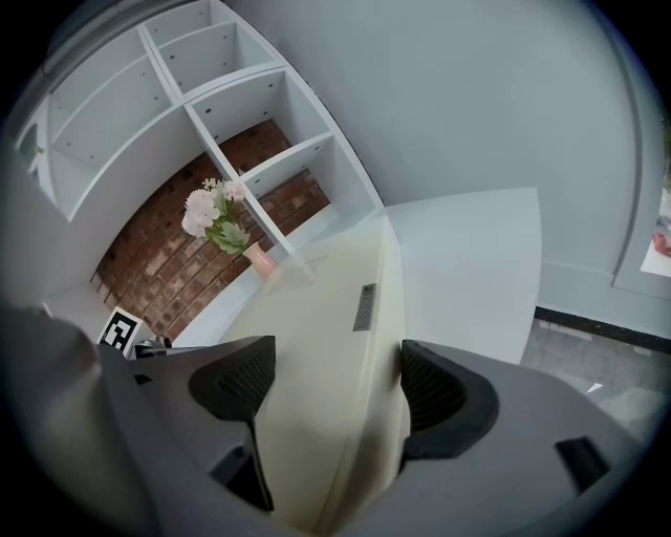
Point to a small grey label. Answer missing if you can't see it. (365, 307)
